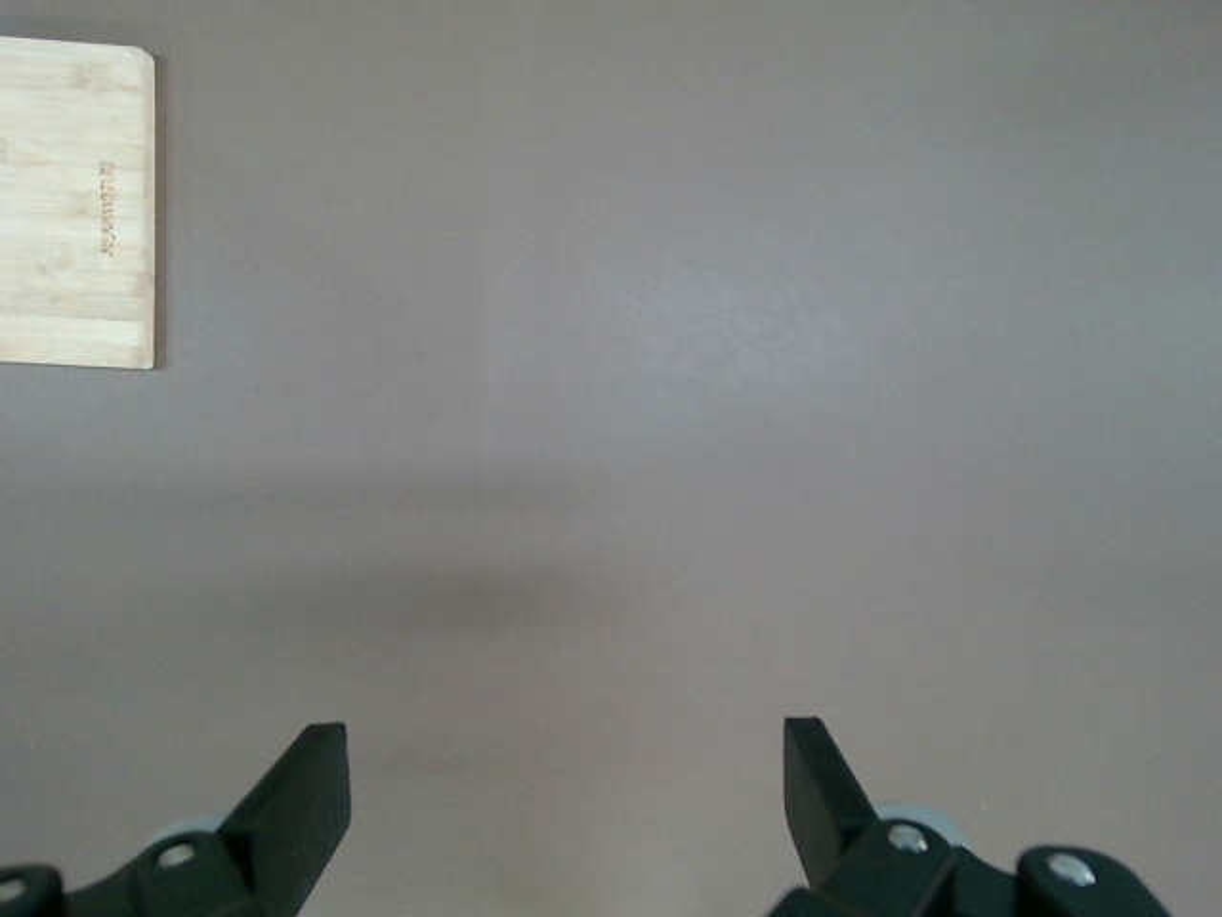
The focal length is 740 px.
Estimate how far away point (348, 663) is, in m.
0.61
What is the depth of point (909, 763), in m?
0.63
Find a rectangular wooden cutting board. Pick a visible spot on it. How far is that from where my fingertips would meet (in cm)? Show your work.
Where the fingertips would meet: pixel (567, 730), depth ≈ 16.4 cm
Rectangular wooden cutting board: pixel (79, 132), depth ≈ 55.5 cm
Ahead = object depth - fingertip depth = 55.5 - 16.4 = 39.1 cm
Right of the fingertips ≈ -39.6 cm
Down from the fingertips ≈ -30.9 cm
Total distance = √(ahead² + right² + down²) = √(39.1² + (-39.6)² + (-30.9)²) = 63.7 cm
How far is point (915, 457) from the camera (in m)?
0.60
